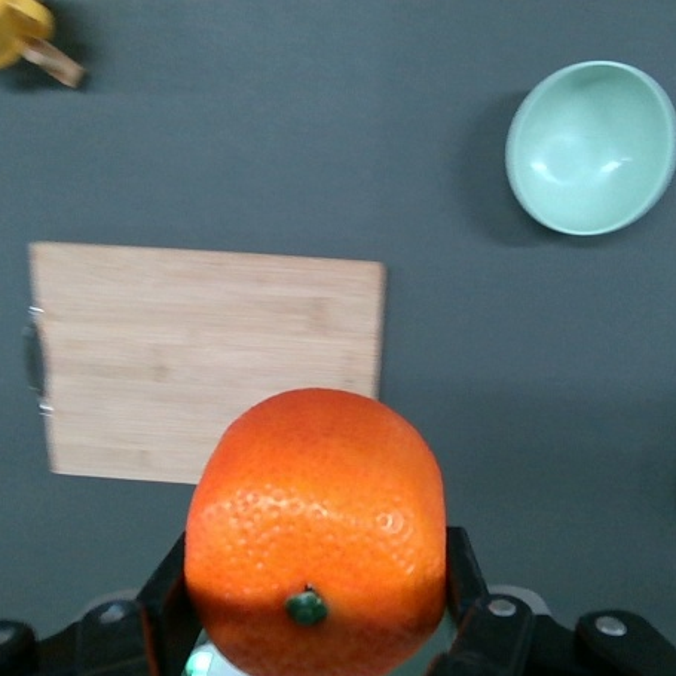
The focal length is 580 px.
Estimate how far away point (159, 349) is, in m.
0.56
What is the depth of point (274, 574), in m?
0.12
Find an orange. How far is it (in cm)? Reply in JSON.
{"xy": [315, 529], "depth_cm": 12.1}
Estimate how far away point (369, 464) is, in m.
0.13
